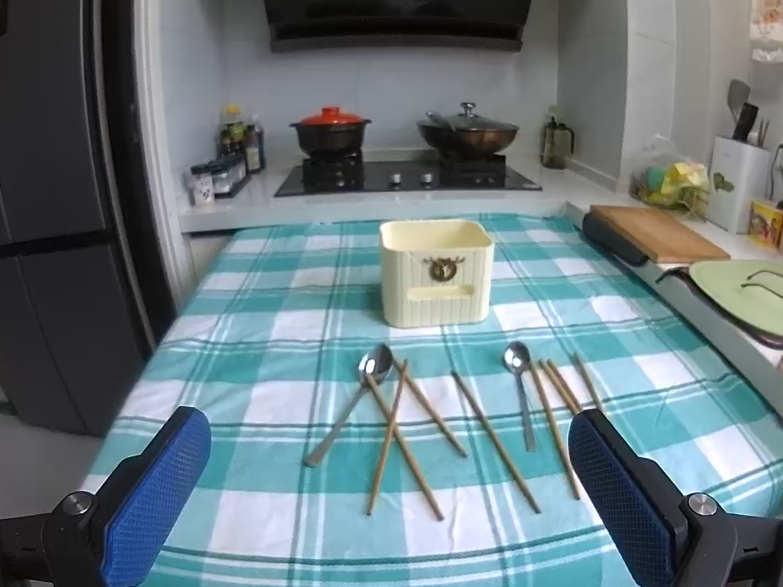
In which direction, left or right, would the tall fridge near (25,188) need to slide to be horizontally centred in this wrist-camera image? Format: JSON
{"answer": "right"}

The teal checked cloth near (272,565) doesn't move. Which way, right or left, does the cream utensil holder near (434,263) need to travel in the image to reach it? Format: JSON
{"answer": "left"}

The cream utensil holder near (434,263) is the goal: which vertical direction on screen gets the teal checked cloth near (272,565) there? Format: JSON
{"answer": "up"}

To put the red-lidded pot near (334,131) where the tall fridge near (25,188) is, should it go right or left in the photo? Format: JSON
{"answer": "left"}

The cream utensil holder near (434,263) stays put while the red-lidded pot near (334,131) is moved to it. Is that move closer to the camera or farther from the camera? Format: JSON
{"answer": "closer"}

